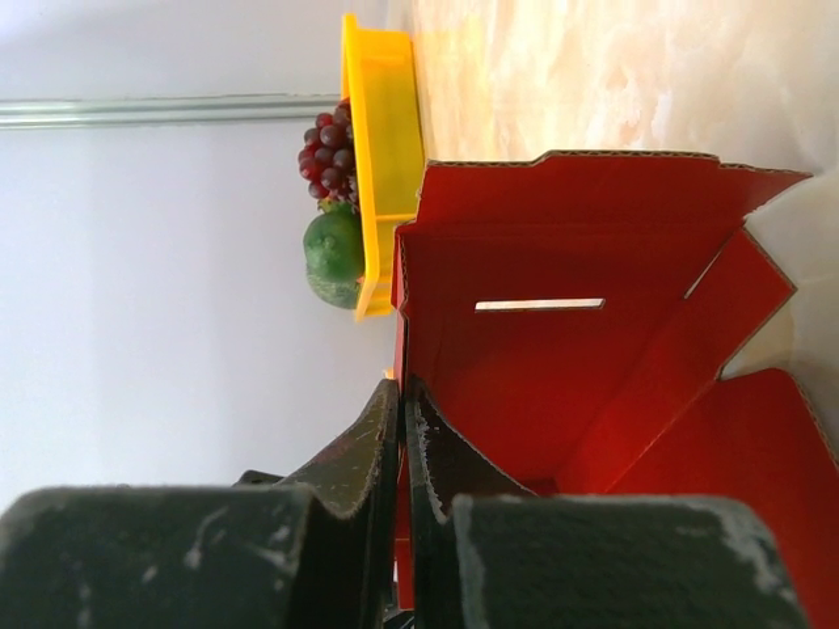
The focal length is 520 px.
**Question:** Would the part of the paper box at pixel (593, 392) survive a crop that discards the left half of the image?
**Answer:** yes

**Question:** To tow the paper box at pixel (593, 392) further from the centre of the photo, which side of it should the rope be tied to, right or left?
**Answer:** right

